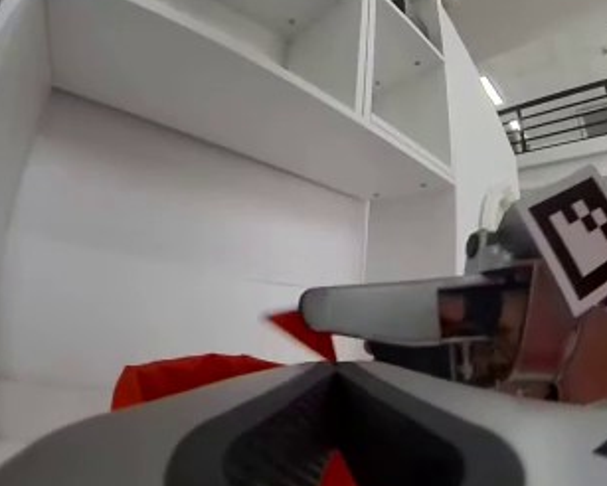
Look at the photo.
### Of the container at (192, 378) and pixel (352, 323), which sits deeper in the scene?
container at (192, 378)

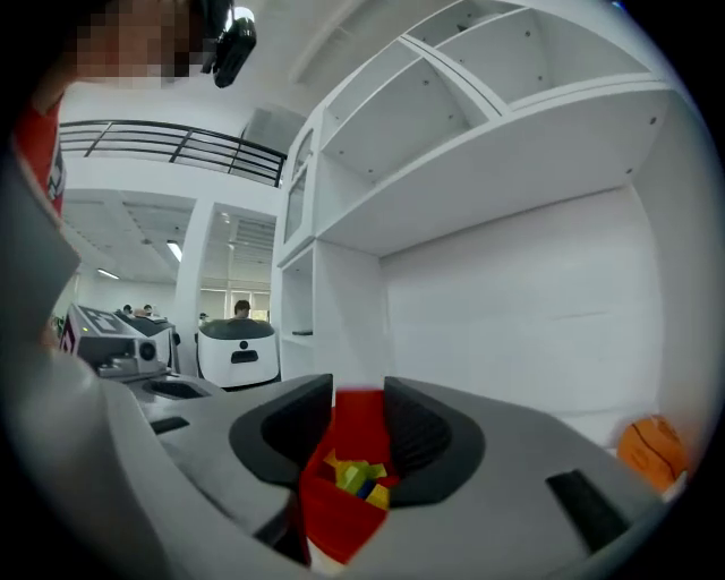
### Of pixel (278, 164) and pixel (262, 303), which sits deeper in the scene?
pixel (262, 303)

